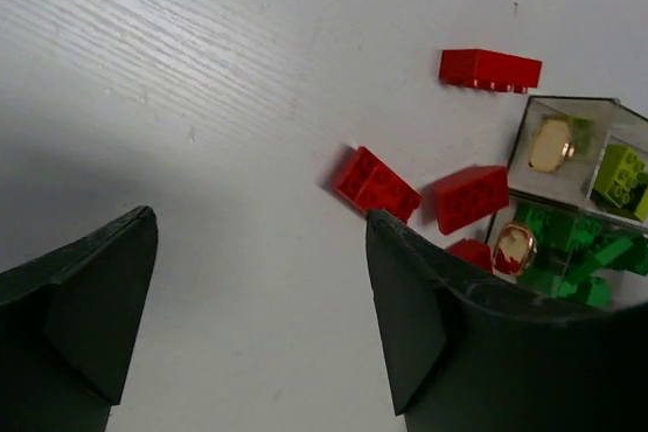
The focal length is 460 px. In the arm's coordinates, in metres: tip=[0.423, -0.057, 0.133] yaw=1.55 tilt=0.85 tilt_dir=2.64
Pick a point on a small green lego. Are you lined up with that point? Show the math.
Small green lego: pixel (620, 168)
Where the gripper would land if lowered straight down: (170, 167)
Offset right in the image: about 0.386 m
Offset up in the image: about -0.026 m
Image right, in the arm's axes = (cos(yaw), sin(yaw)) = (cos(1.55), sin(1.55)) = (0.021, 1.000)
Image up, in the arm's axes = (-sin(yaw), cos(yaw)) = (-1.000, 0.021)
Move = offset right * image right + offset up * image up = 0.386 * (0.021, 1.000) + (-0.026) * (-1.000, 0.021) = (0.034, 0.385) m
New position = tip + move = (0.423, -0.057) + (0.034, 0.385) = (0.457, 0.328) m
Length of the move = sqrt(0.034^2 + 0.385^2) = 0.386 m
Lined up (within 0.02 m)? 0.386 >= 0.02, so no
